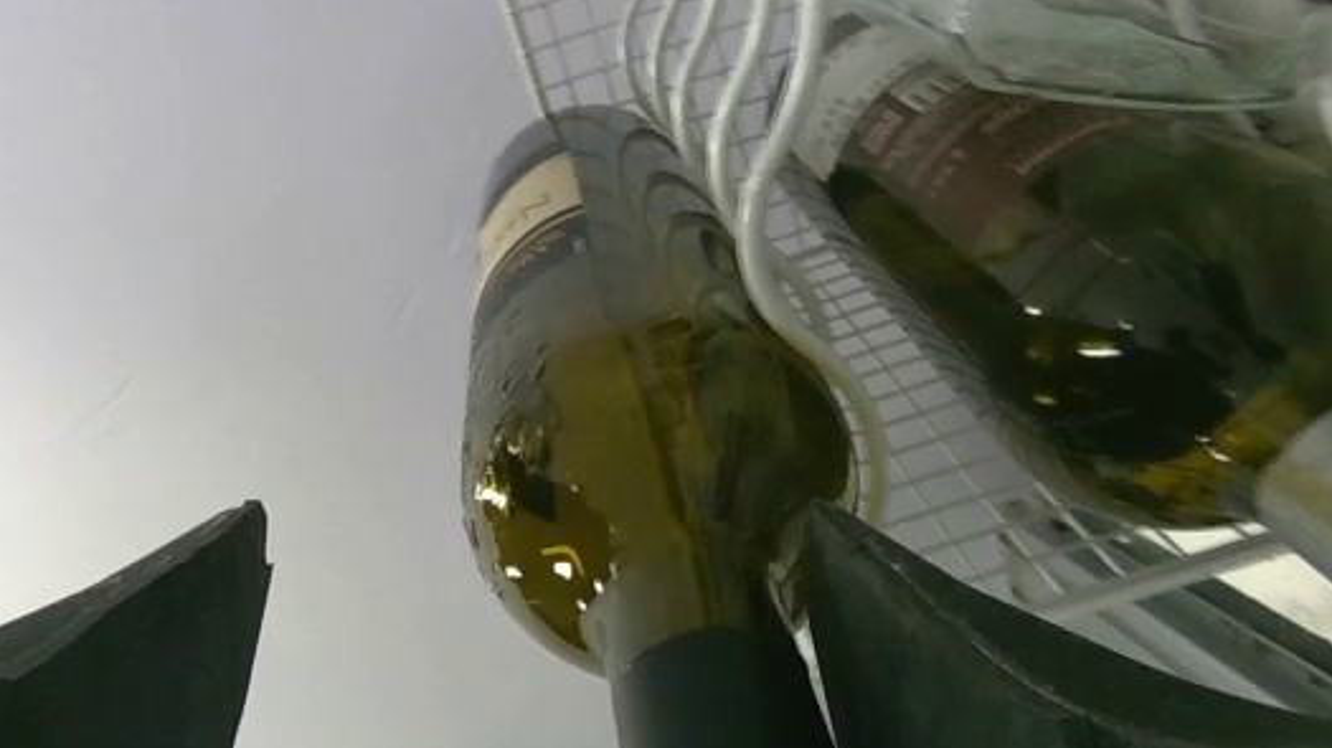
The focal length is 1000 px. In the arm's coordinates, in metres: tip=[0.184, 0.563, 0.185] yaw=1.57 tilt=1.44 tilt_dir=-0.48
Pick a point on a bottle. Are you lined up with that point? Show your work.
Bottle: pixel (653, 439)
Going straight down, the gripper lands at: (601, 520)
Gap right in the picture ~ -0.006 m (as if seen from straight overhead; perspective puts the point's pixel right of the landing spot)
Gap up in the picture ~ -0.009 m (as if seen from straight overhead; perspective puts the point's pixel above the landing spot)
Picture right, in the arm's axes = (cos(yaw), sin(yaw)) = (cos(1.57), sin(1.57)) = (0.001, 1.000)
Picture up, in the arm's axes = (-sin(yaw), cos(yaw)) = (-1.000, 0.001)
Move = gap right * picture right + gap up * picture up = -0.006 * (0.001, 1.000) + (-0.009) * (-1.000, 0.001) = (0.009, -0.006) m
Target = tip + move = (0.184, 0.563) + (0.009, -0.006) = (0.193, 0.557) m
Distance to move = sqrt(0.009**2 + (-0.006)**2) = 0.011 m
Lined up (within 0.02 m)? 0.011 < 0.02, so yes
